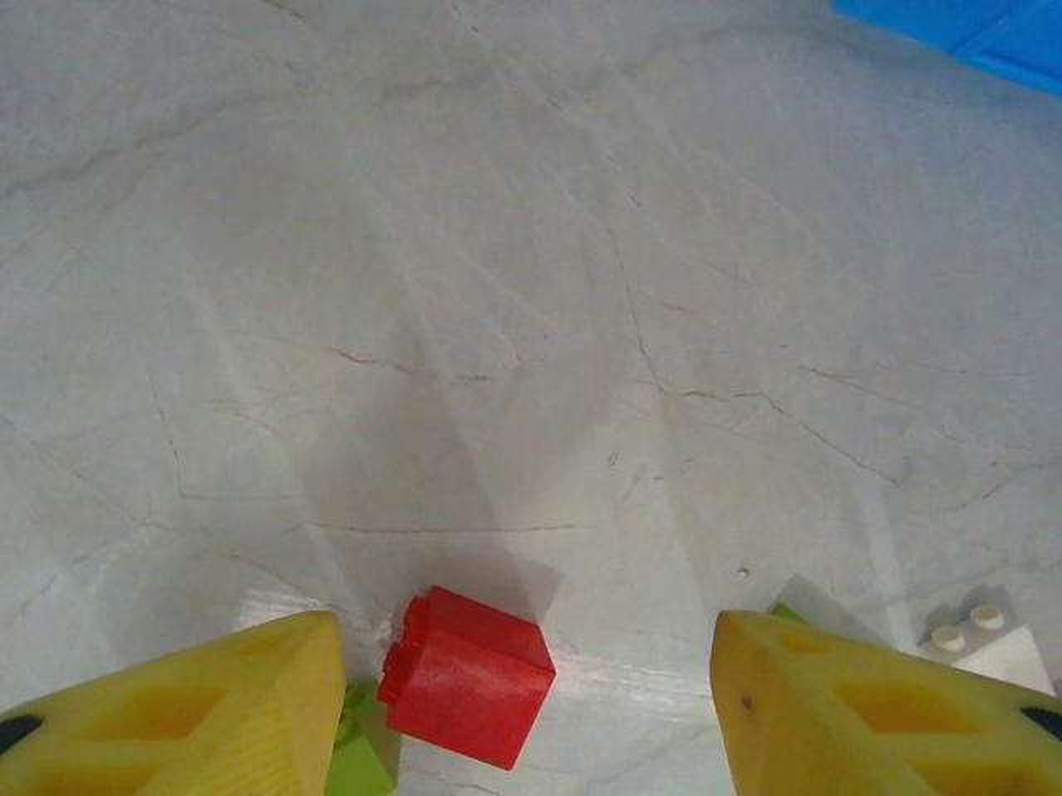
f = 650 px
The distance from the camera to the red brick at column 467, row 675 is 17.9 cm.
Edge to edge, the red brick at column 467, row 675 spans 4.8 cm.
